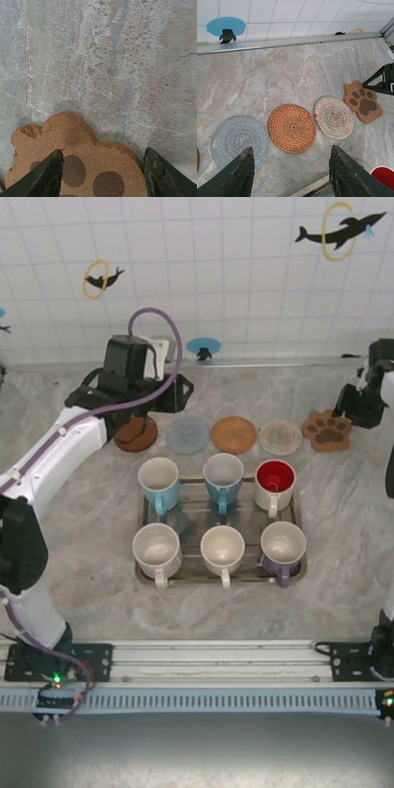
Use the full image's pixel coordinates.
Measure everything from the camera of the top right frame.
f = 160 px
camera depth of the grey-blue coaster at pixel column 239, row 141 (metres): 0.301
gripper opening for the speckled coaster at pixel column 333, row 117 (metres): 0.106
the speckled coaster at pixel column 333, row 117 distance to camera (metres): 0.387
estimated 3D distance, the paw coaster at pixel column 363, row 101 to the speckled coaster at pixel column 333, row 117 (metres): 0.113
d(the orange coaster at pixel column 292, row 128, the grey-blue coaster at pixel column 239, row 141) (metres): 0.109
